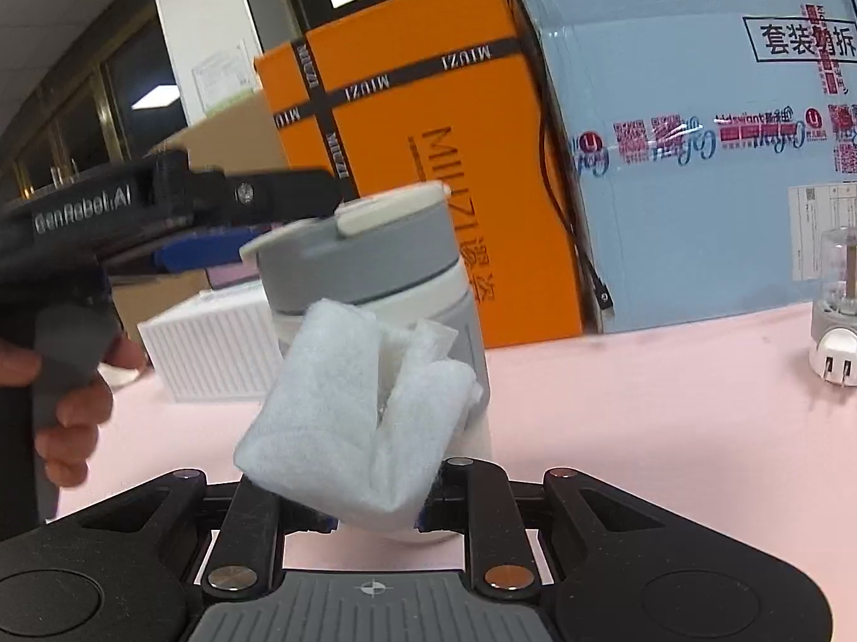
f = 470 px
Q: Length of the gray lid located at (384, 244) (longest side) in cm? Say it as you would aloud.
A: seven centimetres
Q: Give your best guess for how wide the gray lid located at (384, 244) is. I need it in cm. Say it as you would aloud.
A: three centimetres
